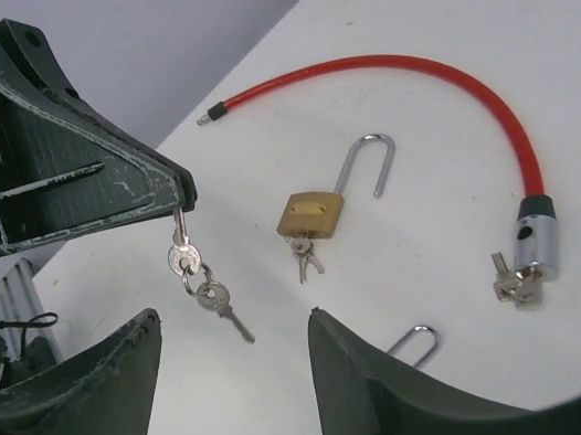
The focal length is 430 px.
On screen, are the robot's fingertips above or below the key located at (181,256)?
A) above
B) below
B) below

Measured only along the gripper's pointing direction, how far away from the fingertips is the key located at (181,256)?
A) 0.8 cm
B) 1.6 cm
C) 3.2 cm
C) 3.2 cm

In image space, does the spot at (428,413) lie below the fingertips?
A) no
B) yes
B) yes

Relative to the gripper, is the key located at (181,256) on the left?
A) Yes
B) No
A) Yes

